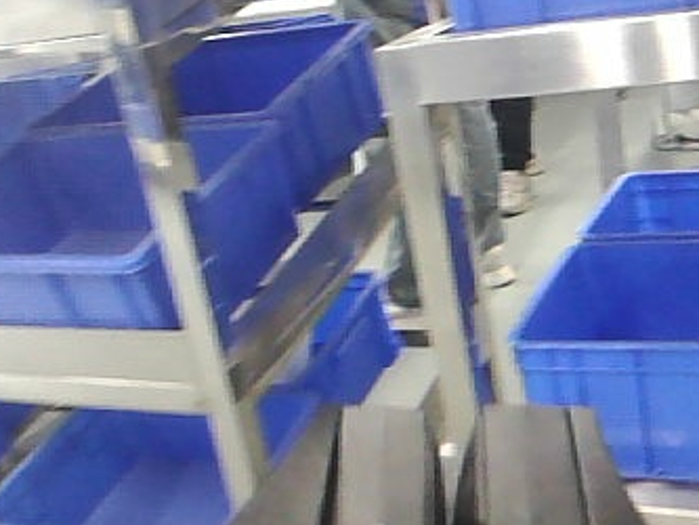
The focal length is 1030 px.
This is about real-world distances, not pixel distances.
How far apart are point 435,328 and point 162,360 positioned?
34.0cm

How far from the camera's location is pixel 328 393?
1.576 meters

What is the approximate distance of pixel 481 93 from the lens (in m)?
0.941

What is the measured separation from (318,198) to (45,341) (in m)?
0.494

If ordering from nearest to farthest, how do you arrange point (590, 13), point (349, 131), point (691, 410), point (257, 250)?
point (590, 13) < point (691, 410) < point (257, 250) < point (349, 131)

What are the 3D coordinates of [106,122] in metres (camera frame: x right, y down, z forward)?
(-0.376, -0.217, 1.640)

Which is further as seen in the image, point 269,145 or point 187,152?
point 269,145

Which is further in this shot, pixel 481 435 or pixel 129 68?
pixel 129 68

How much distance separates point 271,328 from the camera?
4.113ft

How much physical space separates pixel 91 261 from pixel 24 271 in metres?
0.107

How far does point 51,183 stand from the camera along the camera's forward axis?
1603 millimetres

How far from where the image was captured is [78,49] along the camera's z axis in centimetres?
110.0

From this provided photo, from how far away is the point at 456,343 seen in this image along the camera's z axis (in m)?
1.055

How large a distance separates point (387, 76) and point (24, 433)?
1.218 meters

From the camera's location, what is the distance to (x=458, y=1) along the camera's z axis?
3.172 feet

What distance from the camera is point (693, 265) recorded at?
1327 millimetres

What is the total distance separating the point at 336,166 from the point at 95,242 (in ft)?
1.225

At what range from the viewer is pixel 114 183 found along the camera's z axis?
155.6 cm

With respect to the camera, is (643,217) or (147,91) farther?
(643,217)

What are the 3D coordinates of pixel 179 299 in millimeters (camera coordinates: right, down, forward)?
(-186, 40, 1159)

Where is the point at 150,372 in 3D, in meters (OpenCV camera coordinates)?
(-0.230, 0.127, 1.227)

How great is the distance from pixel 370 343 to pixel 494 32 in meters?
0.846

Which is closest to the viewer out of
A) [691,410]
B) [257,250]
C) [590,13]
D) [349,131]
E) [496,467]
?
[496,467]
